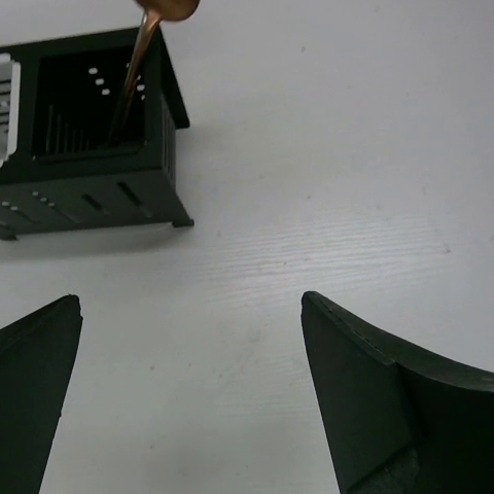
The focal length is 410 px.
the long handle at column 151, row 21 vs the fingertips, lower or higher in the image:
Higher
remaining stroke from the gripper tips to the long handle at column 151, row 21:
188 mm
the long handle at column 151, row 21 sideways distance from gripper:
Left by 27 mm
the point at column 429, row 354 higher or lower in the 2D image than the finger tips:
Lower
